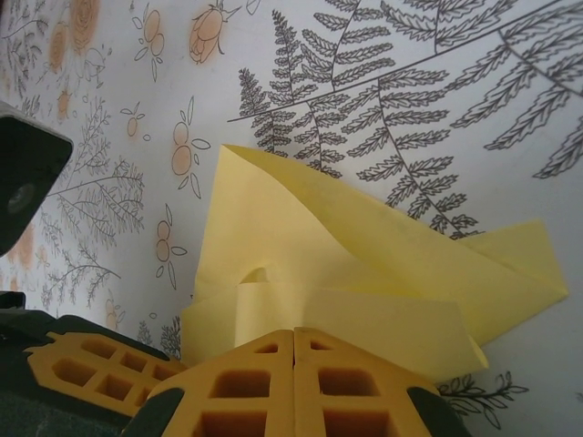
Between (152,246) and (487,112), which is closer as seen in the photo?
(487,112)

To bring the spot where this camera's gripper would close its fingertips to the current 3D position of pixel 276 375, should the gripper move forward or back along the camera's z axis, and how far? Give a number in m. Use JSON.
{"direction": "back", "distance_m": 0.025}

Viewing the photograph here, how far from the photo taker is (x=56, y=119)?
0.220 metres

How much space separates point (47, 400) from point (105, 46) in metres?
0.161

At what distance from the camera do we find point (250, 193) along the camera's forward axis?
98 millimetres

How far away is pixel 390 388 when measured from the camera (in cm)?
6.4

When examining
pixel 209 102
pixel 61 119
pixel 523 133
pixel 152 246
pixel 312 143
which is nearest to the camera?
pixel 523 133

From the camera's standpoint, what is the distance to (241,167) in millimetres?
99

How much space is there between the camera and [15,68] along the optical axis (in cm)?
28.0

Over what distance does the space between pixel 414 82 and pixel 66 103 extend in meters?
0.211

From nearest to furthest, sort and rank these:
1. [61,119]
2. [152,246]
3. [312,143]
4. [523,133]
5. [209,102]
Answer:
[523,133] → [312,143] → [209,102] → [152,246] → [61,119]

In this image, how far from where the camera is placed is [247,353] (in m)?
0.077

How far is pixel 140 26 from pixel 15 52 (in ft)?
0.659

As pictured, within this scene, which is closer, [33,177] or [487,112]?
[487,112]

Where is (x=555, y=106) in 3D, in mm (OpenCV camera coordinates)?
(45, -19, 61)

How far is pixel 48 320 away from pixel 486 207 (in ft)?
0.428

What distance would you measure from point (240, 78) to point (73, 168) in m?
0.144

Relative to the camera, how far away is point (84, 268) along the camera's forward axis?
0.195 m

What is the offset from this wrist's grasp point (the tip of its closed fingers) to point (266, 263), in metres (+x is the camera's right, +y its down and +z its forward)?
(-0.008, -0.022, 0.004)

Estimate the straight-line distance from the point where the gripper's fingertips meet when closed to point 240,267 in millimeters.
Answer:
28

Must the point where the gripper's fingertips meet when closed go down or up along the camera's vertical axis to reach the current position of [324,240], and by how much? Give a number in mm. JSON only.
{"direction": "up", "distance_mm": 29}

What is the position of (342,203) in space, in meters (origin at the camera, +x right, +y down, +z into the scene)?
(0.012, -0.003, 0.085)

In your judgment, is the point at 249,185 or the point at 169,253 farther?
the point at 169,253

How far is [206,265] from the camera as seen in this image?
0.374 feet

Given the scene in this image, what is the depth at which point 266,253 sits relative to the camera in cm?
9.7

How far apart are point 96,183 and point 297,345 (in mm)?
152

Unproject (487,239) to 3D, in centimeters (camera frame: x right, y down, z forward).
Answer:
(3.7, 0.4, 6.8)
